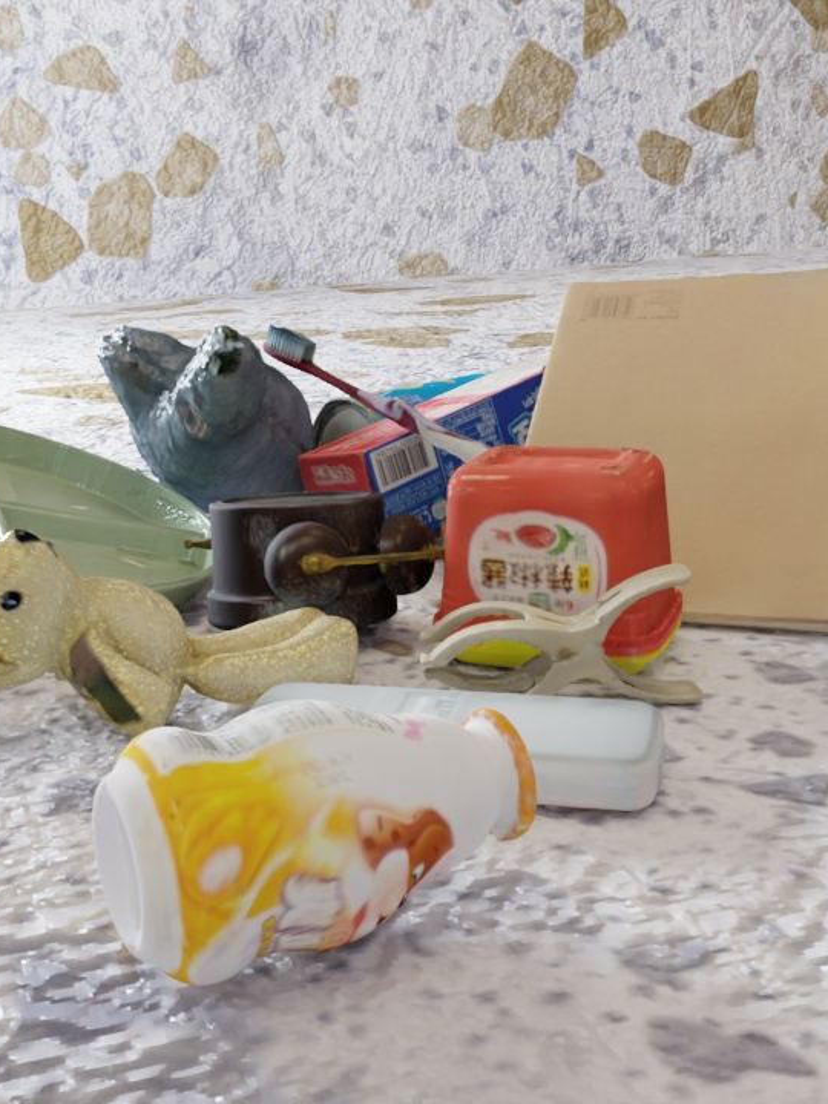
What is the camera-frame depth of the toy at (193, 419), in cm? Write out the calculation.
Edges: (127, 419), (311, 419)
Actual size across the view ≈ 10.5 cm
Apparent size = 311 - 127 = 184 px
Focal length ≈ 1410 px
Depth = focal length × actual size / apparent size = 1410 × 10.5 / 184 = 80.5 cm
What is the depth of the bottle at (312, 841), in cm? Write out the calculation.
Edges: (99, 875), (536, 783)
Actual size across the view ≈ 11.3 cm
Apparent size = √((536 - 99)² + (875 - 783)²) = 447 px
Depth = focal length × actual size / apparent size = 1410 × 11.3 / 447 = 35.6 cm
